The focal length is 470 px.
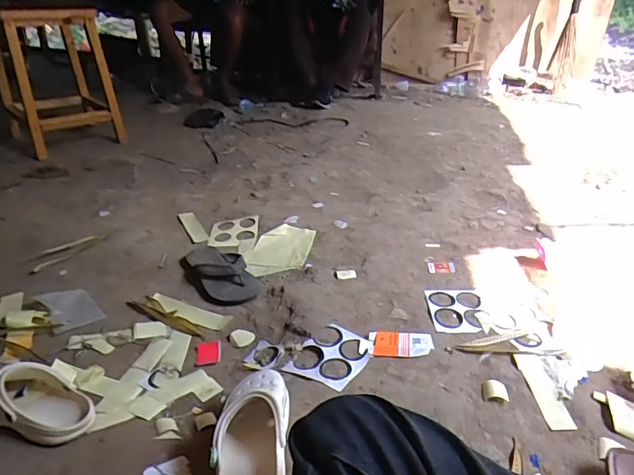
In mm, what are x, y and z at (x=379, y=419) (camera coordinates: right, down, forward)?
(61, 176, 454)

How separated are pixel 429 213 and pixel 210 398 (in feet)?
2.622

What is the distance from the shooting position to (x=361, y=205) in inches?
56.20

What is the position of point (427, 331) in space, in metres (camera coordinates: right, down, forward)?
(0.215, 0.181, 0.903)

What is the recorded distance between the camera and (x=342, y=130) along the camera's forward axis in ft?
6.898

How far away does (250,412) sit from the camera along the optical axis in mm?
738

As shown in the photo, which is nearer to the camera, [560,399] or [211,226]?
[560,399]

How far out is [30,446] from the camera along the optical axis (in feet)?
2.399

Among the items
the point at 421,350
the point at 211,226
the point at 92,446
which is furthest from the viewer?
the point at 211,226

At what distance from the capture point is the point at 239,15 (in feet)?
7.981

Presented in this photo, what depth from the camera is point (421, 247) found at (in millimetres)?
1171

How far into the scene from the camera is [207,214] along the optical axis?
4.777ft

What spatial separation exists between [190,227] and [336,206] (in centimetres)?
42.6

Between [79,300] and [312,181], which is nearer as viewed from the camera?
[79,300]

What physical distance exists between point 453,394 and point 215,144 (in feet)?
5.134

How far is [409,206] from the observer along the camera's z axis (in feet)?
4.623

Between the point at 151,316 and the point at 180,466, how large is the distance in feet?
1.338

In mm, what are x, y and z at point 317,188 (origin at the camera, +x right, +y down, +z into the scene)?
(2, -164, 1578)

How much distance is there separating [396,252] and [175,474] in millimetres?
689

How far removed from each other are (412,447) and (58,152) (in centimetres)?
188.6

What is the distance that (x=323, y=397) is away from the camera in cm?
77.7

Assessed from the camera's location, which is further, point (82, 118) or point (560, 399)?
point (82, 118)

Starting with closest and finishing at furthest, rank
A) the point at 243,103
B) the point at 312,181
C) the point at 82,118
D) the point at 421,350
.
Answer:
the point at 421,350 → the point at 312,181 → the point at 82,118 → the point at 243,103
